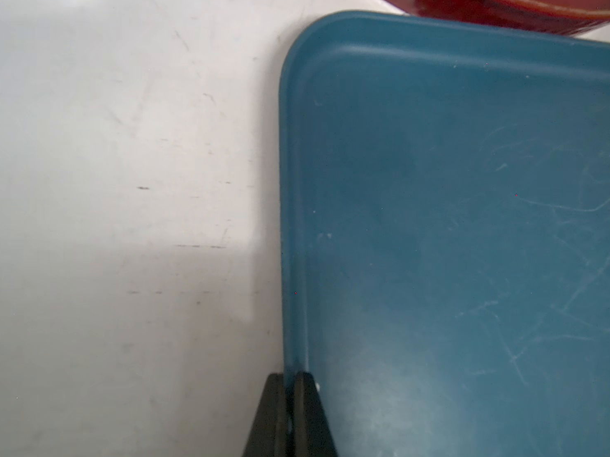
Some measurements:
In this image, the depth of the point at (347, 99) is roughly 0.114 m.
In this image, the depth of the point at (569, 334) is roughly 0.115 m.
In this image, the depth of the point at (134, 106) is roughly 0.098 m.
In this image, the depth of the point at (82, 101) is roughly 0.095 m.
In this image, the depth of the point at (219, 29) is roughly 0.108 m.
